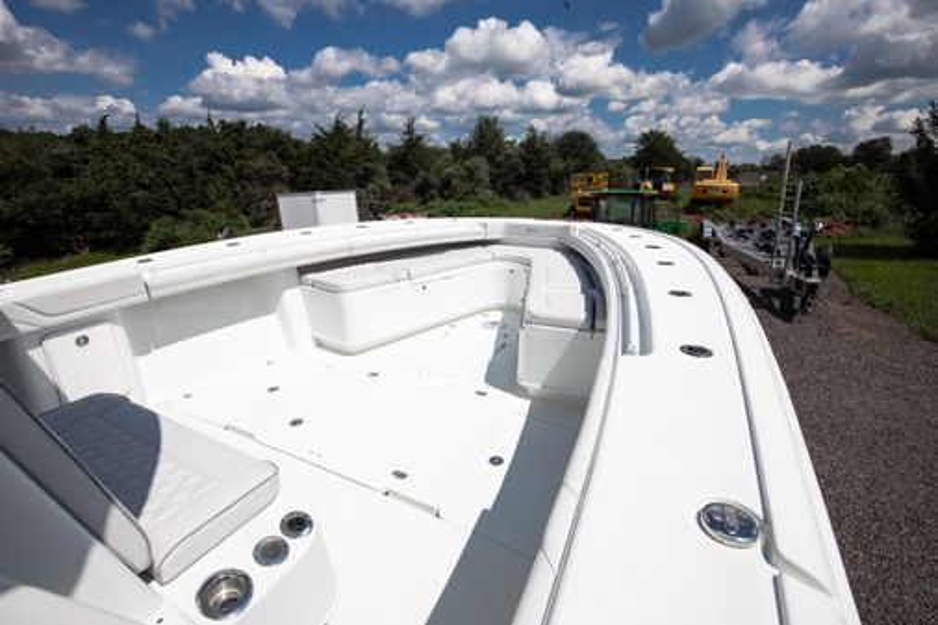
the gray seat cushion seen at 165,475 distance from lens - 1.4 meters
